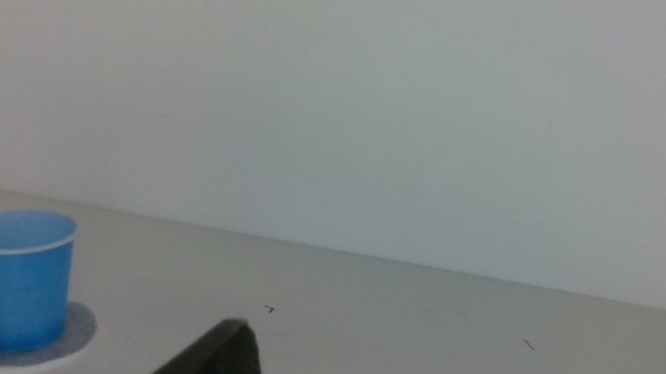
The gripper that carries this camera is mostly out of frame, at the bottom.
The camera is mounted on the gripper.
[request] Relative to the gripper, is the cup on the left?
[reply] Yes.
[request] Determine the axial distance between the fingertips and the cup. Report lengths in cm.
[reply] Around 30.1 cm.
